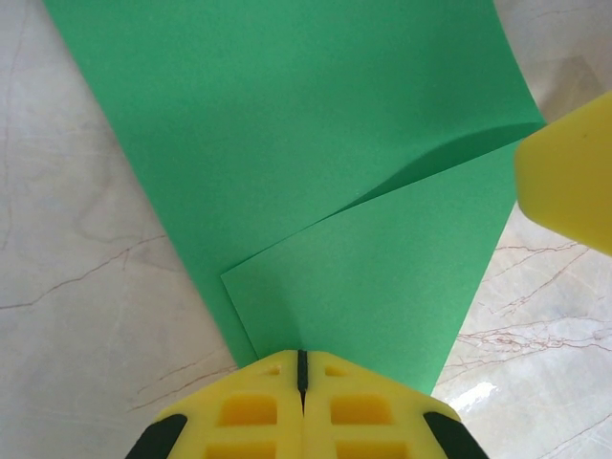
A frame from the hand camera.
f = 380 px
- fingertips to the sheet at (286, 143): 6 cm
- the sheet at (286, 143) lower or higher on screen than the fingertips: higher
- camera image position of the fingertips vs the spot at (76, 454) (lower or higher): higher
